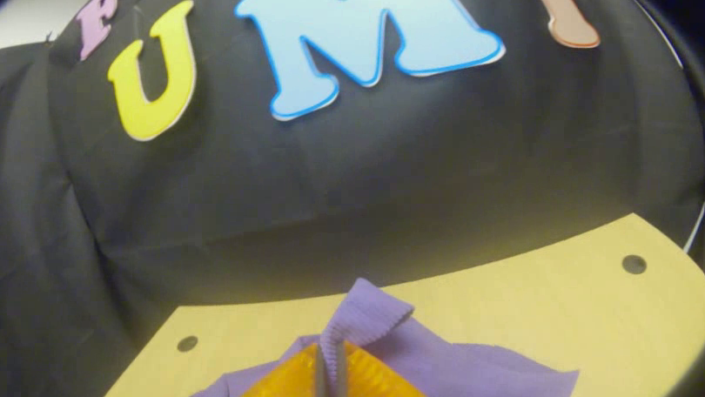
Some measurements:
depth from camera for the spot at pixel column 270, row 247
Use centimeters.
46.7 cm

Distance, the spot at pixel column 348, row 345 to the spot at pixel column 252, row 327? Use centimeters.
39.9 cm

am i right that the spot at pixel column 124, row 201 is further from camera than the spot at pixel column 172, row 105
yep

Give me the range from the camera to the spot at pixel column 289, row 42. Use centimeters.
34.7 cm

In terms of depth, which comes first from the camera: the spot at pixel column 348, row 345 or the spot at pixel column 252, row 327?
the spot at pixel column 348, row 345

